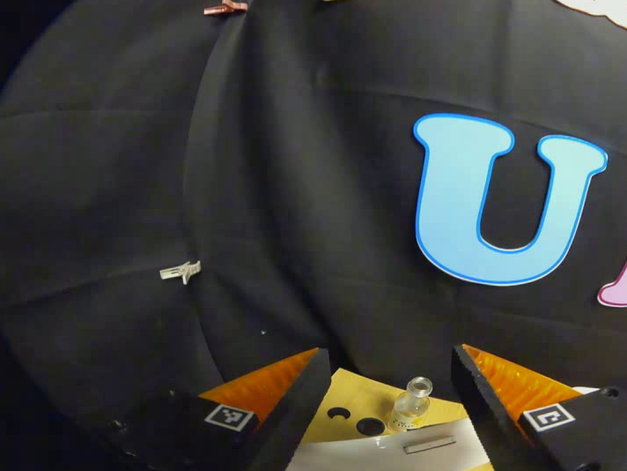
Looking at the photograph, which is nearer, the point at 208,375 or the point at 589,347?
the point at 589,347

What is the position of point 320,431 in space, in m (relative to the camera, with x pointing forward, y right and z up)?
(0.424, -0.021, -0.430)

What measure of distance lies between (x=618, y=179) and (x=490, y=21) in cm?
37.8

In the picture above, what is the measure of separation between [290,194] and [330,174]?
0.296 ft

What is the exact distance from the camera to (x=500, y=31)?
0.865 feet

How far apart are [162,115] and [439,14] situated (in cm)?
57.5

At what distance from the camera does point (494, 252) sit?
383 millimetres

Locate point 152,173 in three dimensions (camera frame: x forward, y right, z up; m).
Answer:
(0.515, -0.351, 0.136)

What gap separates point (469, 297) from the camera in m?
0.423

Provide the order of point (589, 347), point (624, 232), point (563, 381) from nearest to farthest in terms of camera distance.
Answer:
point (624, 232), point (589, 347), point (563, 381)

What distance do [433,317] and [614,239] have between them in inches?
14.59

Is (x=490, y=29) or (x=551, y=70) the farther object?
(x=490, y=29)

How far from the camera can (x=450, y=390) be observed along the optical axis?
478 mm

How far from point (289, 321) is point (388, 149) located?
47.2cm

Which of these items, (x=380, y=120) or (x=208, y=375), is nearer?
(x=380, y=120)

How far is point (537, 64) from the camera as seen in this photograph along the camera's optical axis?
25.5 centimetres

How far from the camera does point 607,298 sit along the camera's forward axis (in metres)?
0.277

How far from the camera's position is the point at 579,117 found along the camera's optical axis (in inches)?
9.71

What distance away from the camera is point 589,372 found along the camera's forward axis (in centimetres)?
29.9

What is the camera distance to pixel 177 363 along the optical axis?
0.630 meters

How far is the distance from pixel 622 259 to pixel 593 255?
6.8 cm

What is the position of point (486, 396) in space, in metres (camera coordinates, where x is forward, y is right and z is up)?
(0.078, 0.061, -0.074)

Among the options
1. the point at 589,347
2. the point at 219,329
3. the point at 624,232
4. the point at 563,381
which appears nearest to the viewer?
the point at 624,232
